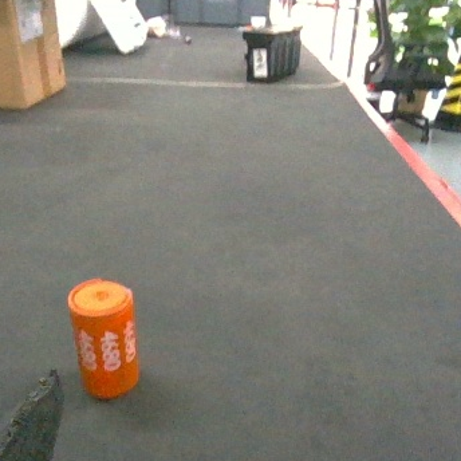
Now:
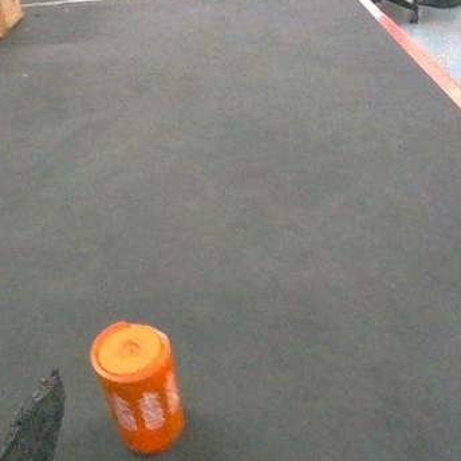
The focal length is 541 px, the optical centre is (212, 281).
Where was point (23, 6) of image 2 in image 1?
[67, 79]
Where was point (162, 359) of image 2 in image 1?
[125, 307]
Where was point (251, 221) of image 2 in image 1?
[228, 248]
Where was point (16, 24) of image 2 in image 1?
[59, 91]
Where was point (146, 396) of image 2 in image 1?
[108, 335]
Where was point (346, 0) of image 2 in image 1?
[347, 101]
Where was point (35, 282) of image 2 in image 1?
[35, 272]
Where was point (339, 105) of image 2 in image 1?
[324, 175]
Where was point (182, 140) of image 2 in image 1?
[183, 186]
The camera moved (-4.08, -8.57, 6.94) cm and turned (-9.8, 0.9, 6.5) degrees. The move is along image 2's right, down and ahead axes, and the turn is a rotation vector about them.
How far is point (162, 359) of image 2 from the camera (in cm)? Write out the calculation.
In image 1: (125, 307)
Lens distortion: small
Corrected for the turn = (125, 307) rotated by (9.8, -0.9, -6.5) degrees = (114, 225)
Shift in y = 225 − 359 = -134 px
Pixels from centre = 225 − 281 = -56 px
Depth = (focal length × move down − pixels from centre × move ahead) / shift = (541 × (-8.57) − (-56) × 6.94) / (-134) = (-4636.37 − (-388.64)) / (-134) = -4247.73 / (-134) = 31.7 cm
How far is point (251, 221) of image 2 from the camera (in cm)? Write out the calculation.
In image 1: (228, 248)
Lens distortion: small
Corrected for the turn = (228, 248) rotated by (9.8, -0.9, -6.5) degrees = (211, 152)
Shift in y = 152 − 221 = -69 px
Pixels from centre = 152 − 281 = -129 px
Depth = (focal length × move down − pixels from centre × move ahead) / shift = (541 × (-8.57) − (-129) × 6.94) / (-69) = (-4636.37 − (-895.26)) / (-69) = -3741.11 / (-69) = 54.2 cm
